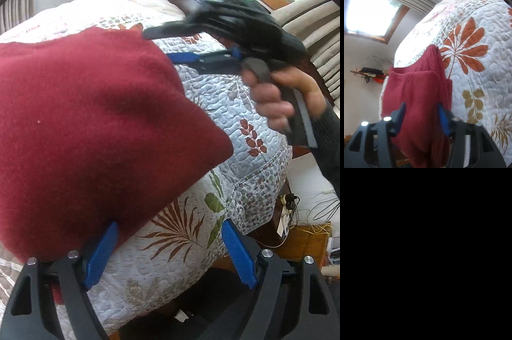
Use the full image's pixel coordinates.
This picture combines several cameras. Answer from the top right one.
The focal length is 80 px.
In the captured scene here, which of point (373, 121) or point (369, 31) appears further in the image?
point (373, 121)

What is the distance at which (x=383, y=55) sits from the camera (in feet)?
7.31

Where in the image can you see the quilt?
(492, 80)

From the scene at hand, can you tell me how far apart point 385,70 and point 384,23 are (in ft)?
5.32

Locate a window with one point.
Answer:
[369,18]

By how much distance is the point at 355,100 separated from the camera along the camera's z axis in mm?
1649

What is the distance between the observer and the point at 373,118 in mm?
1943

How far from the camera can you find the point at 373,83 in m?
2.13

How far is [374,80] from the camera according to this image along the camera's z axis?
2091 millimetres

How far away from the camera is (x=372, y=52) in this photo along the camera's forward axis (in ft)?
6.54

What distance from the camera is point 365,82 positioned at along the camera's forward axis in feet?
6.41

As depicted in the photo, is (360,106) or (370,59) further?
(370,59)

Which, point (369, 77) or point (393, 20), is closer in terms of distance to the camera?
point (393, 20)

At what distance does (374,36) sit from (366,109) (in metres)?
2.23

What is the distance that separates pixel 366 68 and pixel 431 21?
210.6cm

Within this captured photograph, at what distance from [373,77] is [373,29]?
56.48 inches

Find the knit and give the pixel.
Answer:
[418, 93]

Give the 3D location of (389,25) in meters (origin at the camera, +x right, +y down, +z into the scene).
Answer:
(-0.911, -1.452, 1.360)

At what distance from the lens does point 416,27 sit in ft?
2.96

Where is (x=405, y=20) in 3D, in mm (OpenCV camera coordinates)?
(-466, -1384, 1256)
